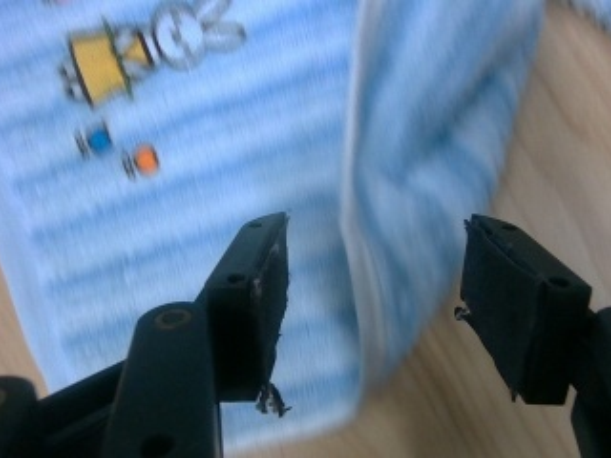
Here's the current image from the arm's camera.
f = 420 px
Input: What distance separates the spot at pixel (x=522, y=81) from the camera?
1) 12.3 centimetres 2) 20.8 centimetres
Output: 1
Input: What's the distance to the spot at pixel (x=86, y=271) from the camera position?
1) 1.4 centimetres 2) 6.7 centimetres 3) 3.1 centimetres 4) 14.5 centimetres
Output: 4
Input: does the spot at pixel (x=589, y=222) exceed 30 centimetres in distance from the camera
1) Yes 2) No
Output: 2
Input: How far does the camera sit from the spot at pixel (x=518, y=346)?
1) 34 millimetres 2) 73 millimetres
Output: 2
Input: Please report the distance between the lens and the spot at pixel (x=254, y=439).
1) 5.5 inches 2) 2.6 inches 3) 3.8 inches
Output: 1
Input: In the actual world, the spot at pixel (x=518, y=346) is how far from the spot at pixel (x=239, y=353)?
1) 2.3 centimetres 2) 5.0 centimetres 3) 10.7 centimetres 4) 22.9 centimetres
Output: 2
